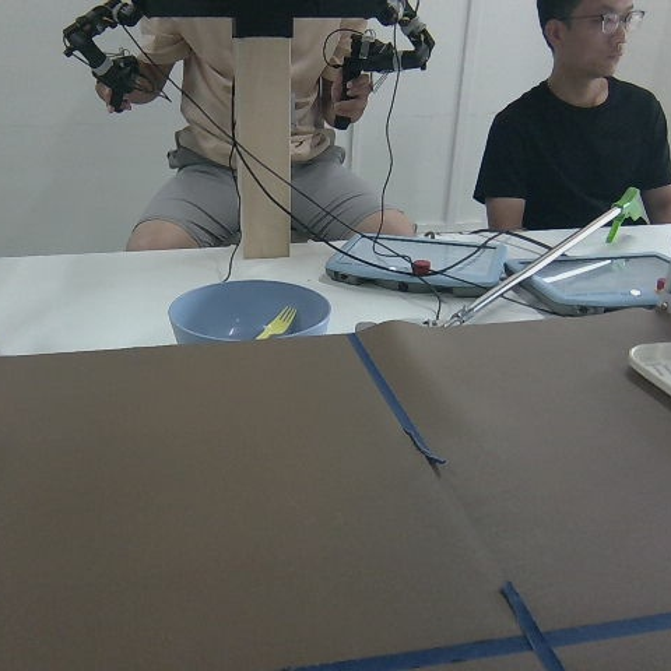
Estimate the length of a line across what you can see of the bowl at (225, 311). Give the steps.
Real size: about 19.5 cm
Opposite edges: (169, 315), (328, 304)
Size in the image = sqrt((328 - 169)^2 + (315 - 304)^2) = 159 px
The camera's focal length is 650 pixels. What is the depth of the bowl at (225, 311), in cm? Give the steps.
Depth = focal length * real size / size in the image = 650 * 19.5 / 159 = 79.7 cm
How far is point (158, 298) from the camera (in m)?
1.073
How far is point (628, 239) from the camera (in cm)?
136.4
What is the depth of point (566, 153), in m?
1.560
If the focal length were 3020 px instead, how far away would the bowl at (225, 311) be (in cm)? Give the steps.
Depth = focal length * real size / size in the image = 3020 * 19.5 / 159 = 370.4 cm
